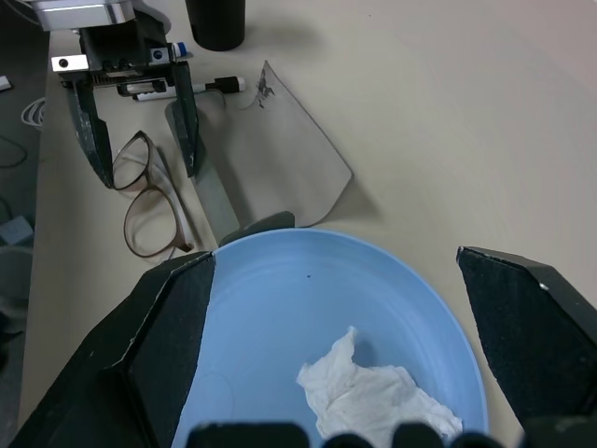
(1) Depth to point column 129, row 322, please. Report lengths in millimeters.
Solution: 64 millimeters.
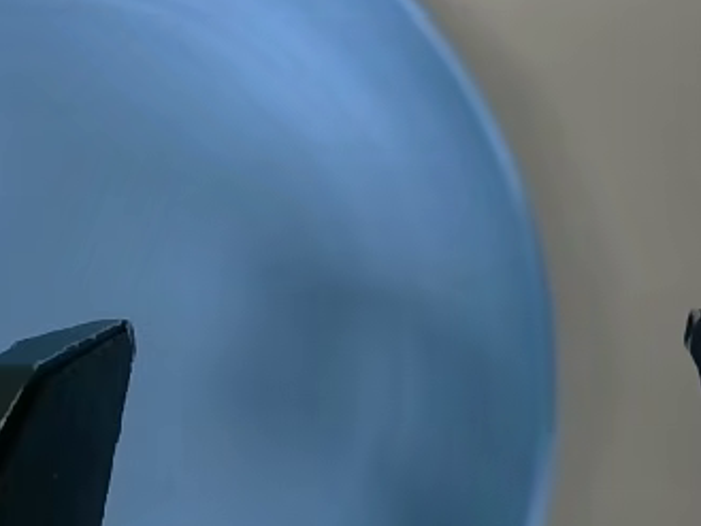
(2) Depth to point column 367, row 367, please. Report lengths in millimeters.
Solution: 145 millimeters.
